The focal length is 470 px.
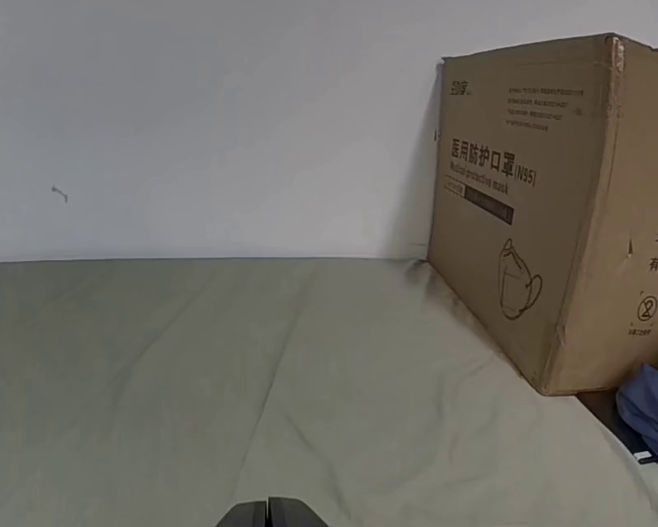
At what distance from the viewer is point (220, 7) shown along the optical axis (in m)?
0.949

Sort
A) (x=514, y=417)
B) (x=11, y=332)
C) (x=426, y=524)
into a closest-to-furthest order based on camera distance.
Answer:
(x=426, y=524)
(x=514, y=417)
(x=11, y=332)

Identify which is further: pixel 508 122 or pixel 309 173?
pixel 309 173

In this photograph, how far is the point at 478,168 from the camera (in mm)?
889

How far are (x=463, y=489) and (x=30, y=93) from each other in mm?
1191

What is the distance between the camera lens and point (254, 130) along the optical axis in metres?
1.053

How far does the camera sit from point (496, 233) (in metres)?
0.815

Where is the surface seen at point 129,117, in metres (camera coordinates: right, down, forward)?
(-0.459, -0.350, 1.002)

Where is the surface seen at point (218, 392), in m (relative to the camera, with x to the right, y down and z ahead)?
(-0.144, 0.169, 0.585)

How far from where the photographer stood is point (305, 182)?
43.65 inches

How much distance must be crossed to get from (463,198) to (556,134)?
0.355 meters

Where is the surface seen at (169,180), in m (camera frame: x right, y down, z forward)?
(-0.375, -0.202, 1.064)

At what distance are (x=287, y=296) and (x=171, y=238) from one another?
39.2 cm

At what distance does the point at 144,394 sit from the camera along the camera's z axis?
56.5 centimetres

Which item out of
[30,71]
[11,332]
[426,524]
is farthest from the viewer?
[30,71]

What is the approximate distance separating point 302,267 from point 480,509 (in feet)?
2.379

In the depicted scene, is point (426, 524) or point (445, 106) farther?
point (445, 106)

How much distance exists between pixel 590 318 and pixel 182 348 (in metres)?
0.599

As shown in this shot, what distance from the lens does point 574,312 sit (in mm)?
590

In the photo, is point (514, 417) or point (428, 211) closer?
point (514, 417)

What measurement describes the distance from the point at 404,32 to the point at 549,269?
67.5cm

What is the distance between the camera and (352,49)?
1018 millimetres

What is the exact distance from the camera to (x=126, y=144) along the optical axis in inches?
40.15
